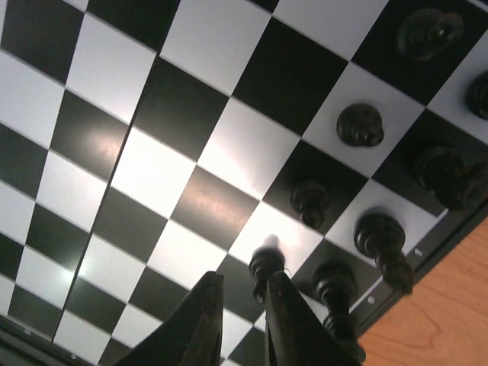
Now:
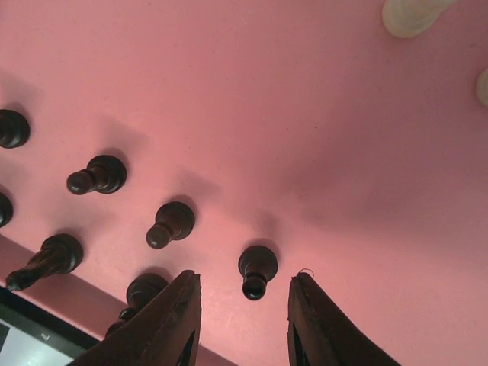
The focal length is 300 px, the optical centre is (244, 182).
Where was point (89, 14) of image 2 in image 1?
out of view
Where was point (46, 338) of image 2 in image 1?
out of view
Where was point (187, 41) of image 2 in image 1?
out of view
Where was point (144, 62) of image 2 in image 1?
out of view
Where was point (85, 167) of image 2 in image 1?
out of view
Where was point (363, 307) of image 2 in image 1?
out of view
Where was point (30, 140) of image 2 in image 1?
out of view
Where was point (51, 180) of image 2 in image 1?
out of view
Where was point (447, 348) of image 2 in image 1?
out of view
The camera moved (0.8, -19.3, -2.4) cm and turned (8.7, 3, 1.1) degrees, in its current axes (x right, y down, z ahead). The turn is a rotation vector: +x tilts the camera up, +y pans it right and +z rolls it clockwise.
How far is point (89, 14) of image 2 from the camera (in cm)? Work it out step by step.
In image 1: out of view, so can't triangulate
Estimated depth ≈ 11.0 cm
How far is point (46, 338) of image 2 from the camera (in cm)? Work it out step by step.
In image 1: out of view, so can't triangulate
Estimated depth ≈ 12.8 cm
